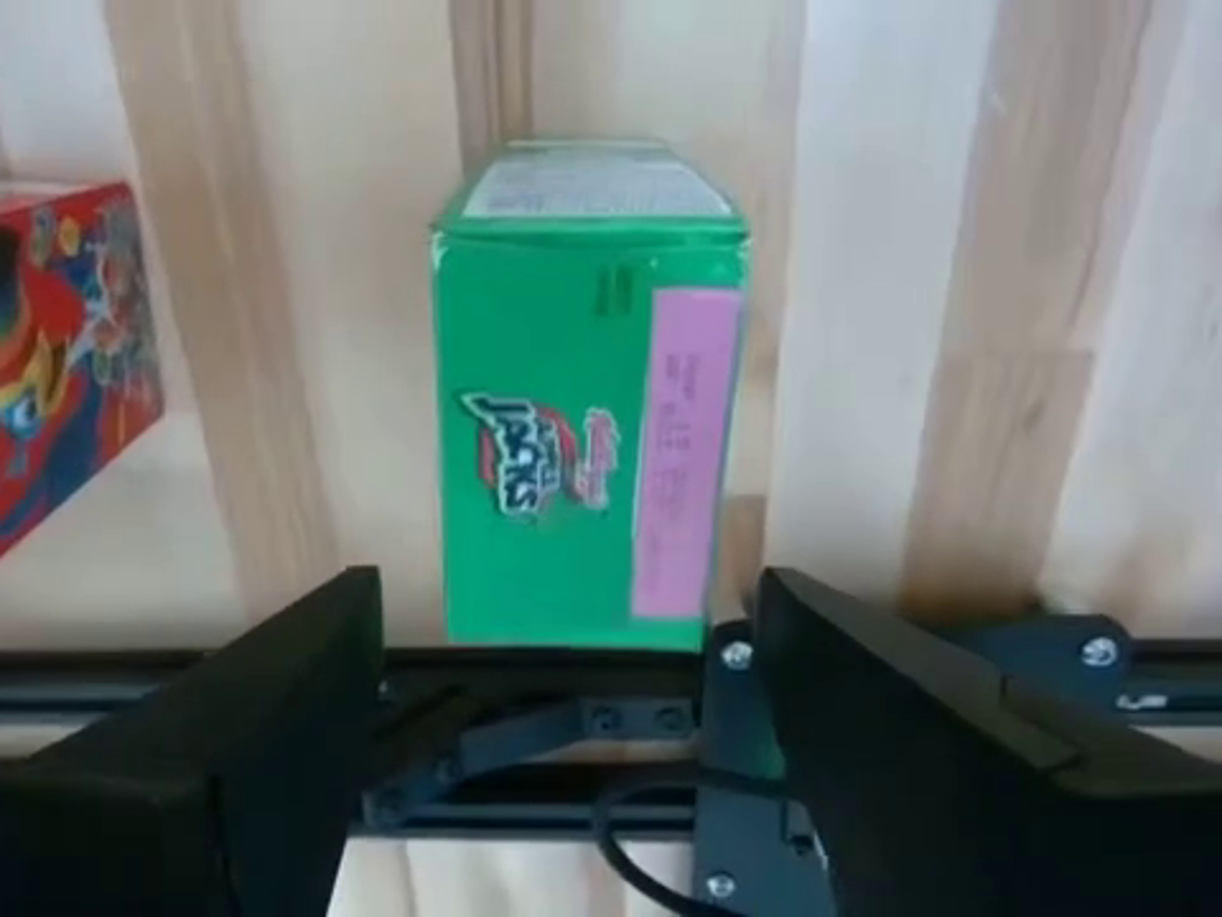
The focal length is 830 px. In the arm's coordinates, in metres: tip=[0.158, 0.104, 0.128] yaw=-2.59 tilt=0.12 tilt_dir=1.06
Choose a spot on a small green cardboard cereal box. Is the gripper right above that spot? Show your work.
Small green cardboard cereal box: pixel (584, 383)
Where the gripper would land: (582, 527)
Gap right in the picture ≈ -0.001 m
Gap up in the picture ≈ 0.023 m
Picture right, in the arm's axes = (cos(yaw), sin(yaw)) = (cos(-2.59), sin(-2.59)) = (-0.852, -0.524)
Picture up, in the arm's axes = (-sin(yaw), cos(yaw)) = (0.524, -0.852)
Move = gap right × picture right + gap up × picture up = -0.001 × (-0.852, -0.524) + 0.023 × (0.524, -0.852) = (0.013, -0.019) m
New position = tip + move = (0.158, 0.104) + (0.013, -0.019) = (0.171, 0.085) m
Length of the move = √(0.013² + (-0.019)²) = 0.023 m
Lined up (within 0.02 m)? 0.023 ≥ 0.02, so no
